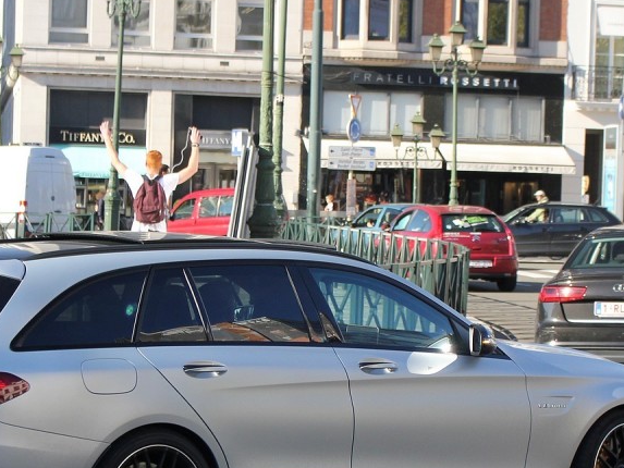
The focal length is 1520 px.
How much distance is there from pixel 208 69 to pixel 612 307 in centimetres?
4028

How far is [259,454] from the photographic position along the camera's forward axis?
7.11 meters

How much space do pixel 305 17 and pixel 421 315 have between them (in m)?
48.5

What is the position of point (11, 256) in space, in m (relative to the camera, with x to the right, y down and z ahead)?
(-1.41, 0.10, 7.10)

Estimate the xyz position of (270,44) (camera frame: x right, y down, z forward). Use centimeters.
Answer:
(-53, -242, 1943)

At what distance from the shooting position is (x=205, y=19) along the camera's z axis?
177ft

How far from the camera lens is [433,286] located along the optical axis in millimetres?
14620

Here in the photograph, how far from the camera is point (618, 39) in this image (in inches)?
2293

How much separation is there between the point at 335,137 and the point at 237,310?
49.5 meters

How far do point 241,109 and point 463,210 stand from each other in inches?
1088

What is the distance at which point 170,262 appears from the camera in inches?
287

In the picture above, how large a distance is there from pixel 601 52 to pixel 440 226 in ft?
106

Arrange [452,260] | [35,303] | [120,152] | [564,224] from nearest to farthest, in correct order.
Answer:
[35,303], [452,260], [564,224], [120,152]

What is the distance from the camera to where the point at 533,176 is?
2257 inches

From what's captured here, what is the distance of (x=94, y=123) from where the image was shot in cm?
5312

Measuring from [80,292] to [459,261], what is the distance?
27.9 feet

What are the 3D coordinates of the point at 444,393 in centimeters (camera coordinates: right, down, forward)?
(67, 80, 763)

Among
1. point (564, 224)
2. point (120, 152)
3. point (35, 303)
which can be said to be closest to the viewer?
point (35, 303)

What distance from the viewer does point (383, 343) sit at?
766cm

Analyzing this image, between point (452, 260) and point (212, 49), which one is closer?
point (452, 260)

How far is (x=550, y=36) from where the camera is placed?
57864mm

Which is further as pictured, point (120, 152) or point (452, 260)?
point (120, 152)

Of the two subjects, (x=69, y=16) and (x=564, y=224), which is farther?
(x=69, y=16)
